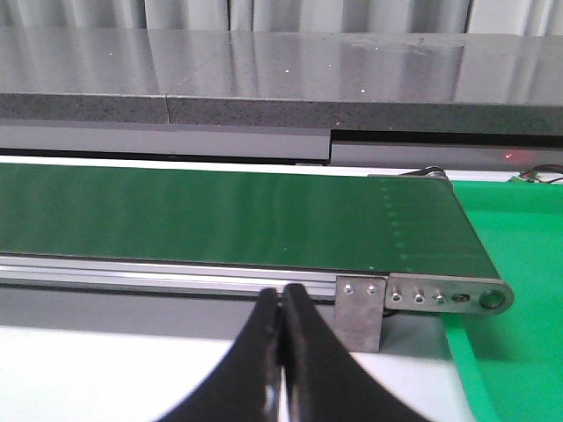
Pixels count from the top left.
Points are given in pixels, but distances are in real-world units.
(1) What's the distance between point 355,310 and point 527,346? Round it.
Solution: Looks like 13 centimetres.
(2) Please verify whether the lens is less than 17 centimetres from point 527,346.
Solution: no
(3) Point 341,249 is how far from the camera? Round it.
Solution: About 31 centimetres.
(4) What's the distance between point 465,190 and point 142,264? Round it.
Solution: I'd say 35 centimetres.
